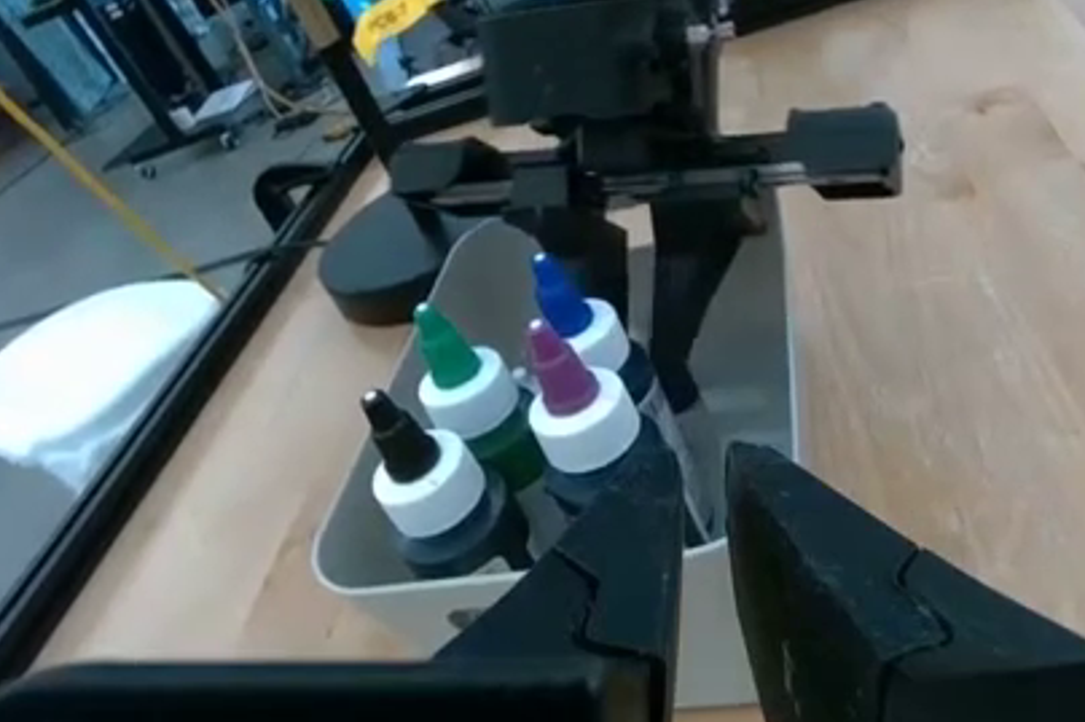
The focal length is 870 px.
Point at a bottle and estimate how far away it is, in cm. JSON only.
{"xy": [441, 497], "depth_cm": 22.8}
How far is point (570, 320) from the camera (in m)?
0.254
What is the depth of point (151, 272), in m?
3.325
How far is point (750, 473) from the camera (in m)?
0.094
